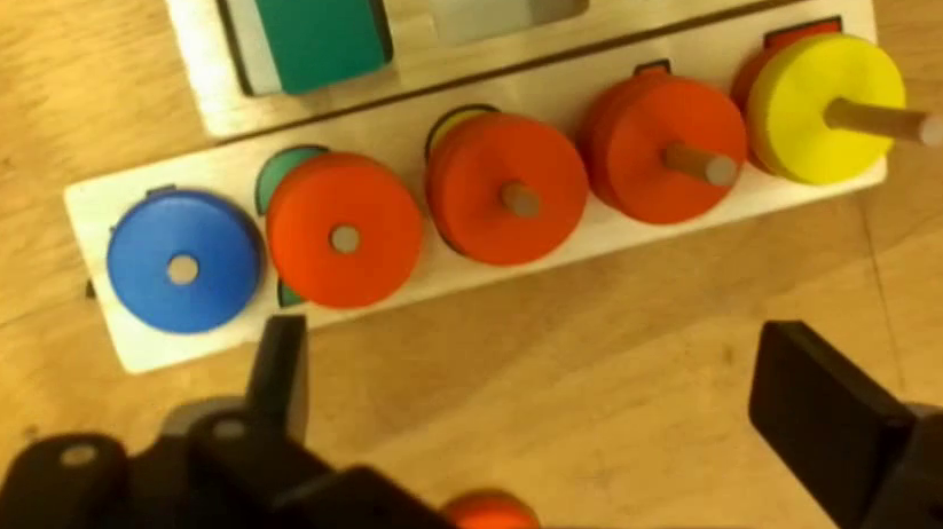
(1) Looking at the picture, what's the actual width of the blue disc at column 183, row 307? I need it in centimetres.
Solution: About 3.8 cm.
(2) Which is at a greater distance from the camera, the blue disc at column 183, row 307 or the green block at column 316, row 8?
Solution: That's the blue disc.
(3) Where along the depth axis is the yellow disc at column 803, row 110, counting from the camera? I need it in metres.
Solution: 0.203 m from the camera.
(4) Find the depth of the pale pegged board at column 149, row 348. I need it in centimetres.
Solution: I'd say 22.5 cm.
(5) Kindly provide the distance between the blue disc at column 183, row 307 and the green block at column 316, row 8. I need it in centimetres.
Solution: Estimated: 8.2 cm.
